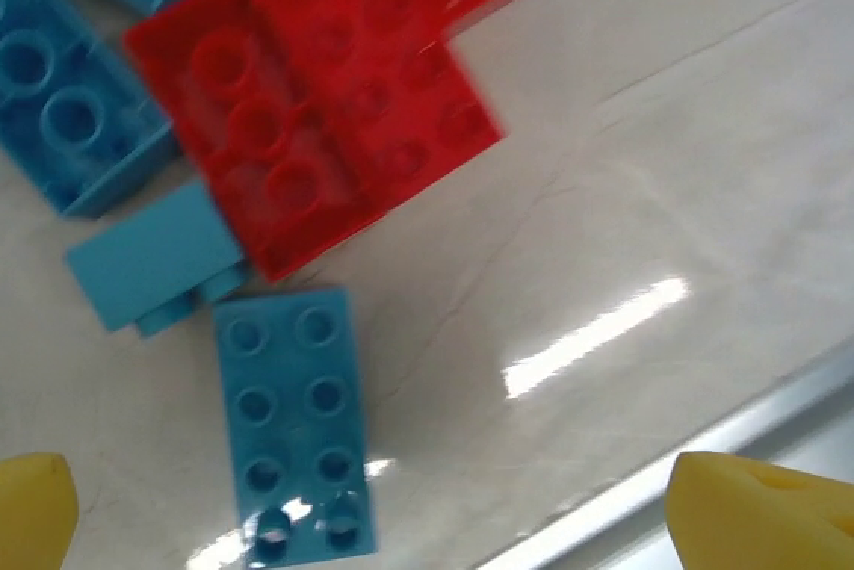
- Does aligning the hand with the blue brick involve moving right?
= no
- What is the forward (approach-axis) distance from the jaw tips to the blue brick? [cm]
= 4.0
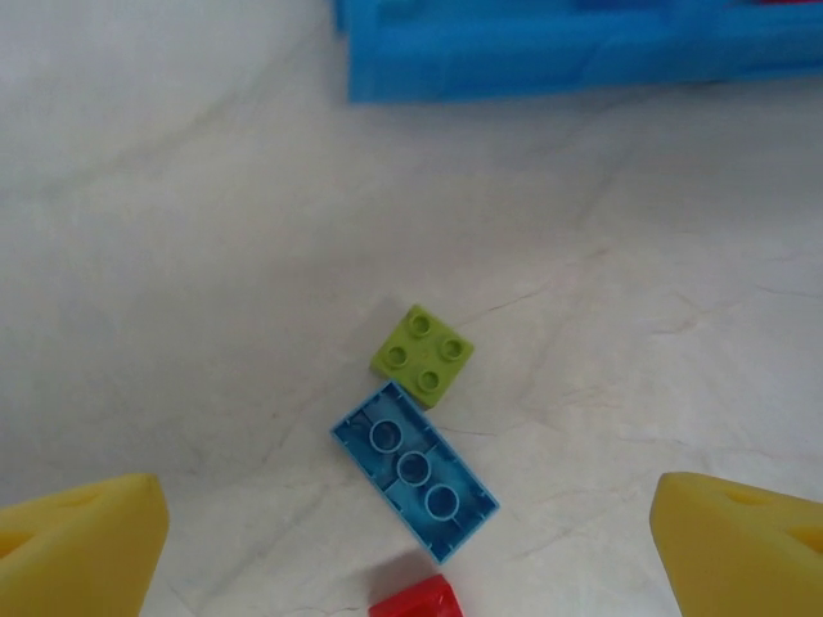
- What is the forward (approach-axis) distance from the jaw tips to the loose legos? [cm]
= 7.8
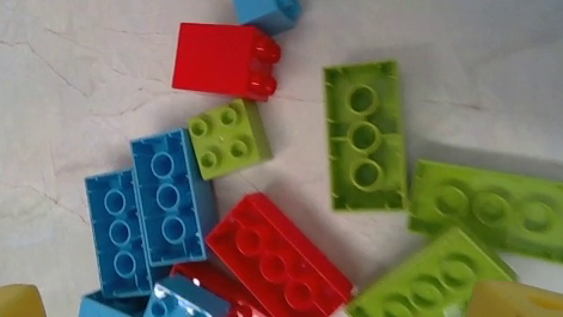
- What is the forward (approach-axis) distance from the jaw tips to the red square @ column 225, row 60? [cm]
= 13.7
